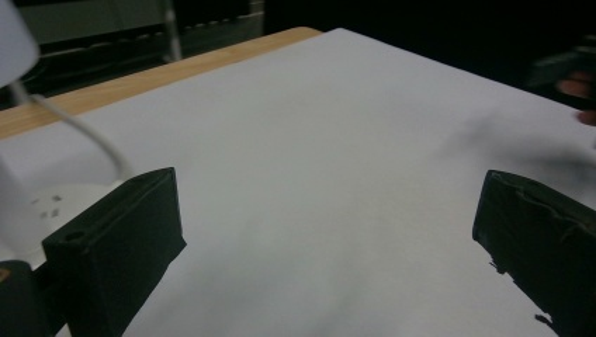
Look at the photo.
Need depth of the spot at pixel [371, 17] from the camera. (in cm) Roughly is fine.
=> 91
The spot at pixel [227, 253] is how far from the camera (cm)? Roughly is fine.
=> 22
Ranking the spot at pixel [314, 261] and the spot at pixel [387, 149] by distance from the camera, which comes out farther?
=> spot at pixel [387, 149]
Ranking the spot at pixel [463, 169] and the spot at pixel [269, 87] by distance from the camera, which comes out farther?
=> spot at pixel [269, 87]
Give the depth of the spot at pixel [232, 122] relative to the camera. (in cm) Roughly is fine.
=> 35
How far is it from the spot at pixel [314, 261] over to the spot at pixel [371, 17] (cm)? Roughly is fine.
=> 89
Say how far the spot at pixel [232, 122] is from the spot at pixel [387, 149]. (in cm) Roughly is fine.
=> 18
